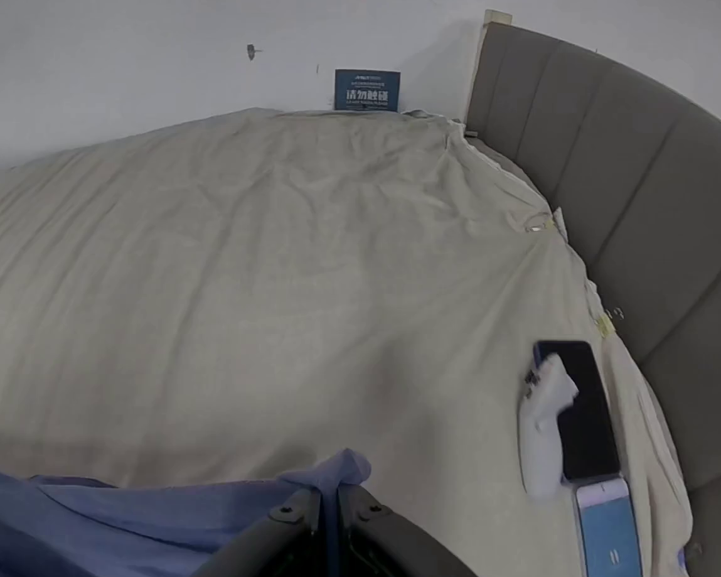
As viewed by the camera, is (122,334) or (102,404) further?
(122,334)

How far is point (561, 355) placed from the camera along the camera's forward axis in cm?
35.8

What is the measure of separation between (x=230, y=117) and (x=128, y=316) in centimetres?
69.7

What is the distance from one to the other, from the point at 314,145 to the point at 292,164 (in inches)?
3.95

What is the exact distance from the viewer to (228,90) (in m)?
0.86

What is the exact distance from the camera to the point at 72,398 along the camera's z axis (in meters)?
0.29

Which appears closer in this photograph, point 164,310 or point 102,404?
point 102,404

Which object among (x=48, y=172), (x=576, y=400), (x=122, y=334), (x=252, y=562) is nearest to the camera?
(x=252, y=562)

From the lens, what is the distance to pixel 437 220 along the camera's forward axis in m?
0.52

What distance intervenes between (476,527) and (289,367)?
0.23 metres

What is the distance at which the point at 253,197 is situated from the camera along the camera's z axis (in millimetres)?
546

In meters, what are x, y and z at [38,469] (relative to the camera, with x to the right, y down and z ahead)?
(-0.326, 0.172, 0.226)

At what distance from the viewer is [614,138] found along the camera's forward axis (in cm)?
38.0

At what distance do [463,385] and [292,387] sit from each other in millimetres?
167

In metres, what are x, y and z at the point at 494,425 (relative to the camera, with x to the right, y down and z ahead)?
(0.130, 0.127, 0.309)

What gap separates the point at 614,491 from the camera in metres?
0.26

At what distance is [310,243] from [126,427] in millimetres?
314

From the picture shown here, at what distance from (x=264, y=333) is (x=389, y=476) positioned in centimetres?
19.4

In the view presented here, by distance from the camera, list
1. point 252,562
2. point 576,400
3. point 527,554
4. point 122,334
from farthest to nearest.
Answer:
point 122,334 > point 576,400 > point 527,554 > point 252,562

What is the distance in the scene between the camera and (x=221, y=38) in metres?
0.75

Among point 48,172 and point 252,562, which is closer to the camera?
point 252,562

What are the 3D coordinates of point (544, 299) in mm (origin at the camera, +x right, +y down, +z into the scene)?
(231, 8, 412)

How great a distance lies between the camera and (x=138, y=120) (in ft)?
2.80
